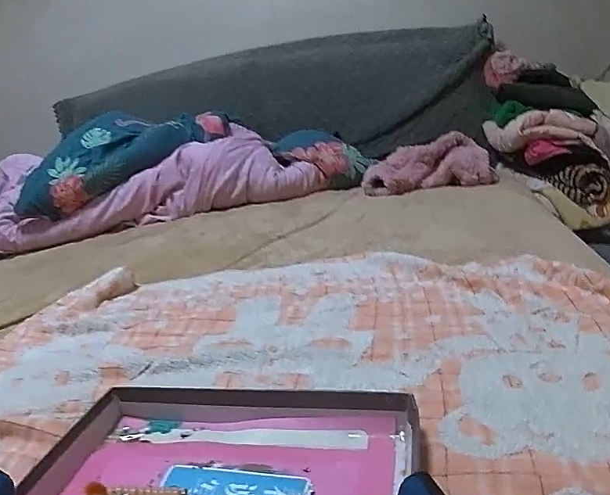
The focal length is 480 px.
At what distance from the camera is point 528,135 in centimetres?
148.5

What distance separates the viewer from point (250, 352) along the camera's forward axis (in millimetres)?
575

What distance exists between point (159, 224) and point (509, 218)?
1083 mm

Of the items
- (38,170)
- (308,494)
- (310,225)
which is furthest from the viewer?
(38,170)

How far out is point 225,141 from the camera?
1606 mm

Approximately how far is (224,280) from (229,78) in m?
1.545

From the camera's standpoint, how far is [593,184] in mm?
1373

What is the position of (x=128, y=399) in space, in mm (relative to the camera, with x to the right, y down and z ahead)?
(-180, 154, 452)

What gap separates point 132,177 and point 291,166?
0.543 m

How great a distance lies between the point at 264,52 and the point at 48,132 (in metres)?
1.350

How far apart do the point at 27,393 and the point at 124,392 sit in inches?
7.41

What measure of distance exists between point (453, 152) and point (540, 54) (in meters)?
0.982

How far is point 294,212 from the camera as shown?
1386 mm

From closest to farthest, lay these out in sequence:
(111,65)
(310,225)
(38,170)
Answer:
(310,225), (38,170), (111,65)

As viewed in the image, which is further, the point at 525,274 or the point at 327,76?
the point at 327,76

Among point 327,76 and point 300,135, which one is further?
point 327,76

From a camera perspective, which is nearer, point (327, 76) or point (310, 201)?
point (310, 201)

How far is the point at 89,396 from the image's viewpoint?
500 millimetres

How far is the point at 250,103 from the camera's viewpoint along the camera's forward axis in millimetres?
2112

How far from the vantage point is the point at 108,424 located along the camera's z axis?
0.430 m

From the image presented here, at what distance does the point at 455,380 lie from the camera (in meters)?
0.466

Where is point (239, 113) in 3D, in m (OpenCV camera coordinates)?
(-0.275, -0.614, 2.120)

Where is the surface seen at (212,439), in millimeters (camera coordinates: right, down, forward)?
(-82, 175, 407)
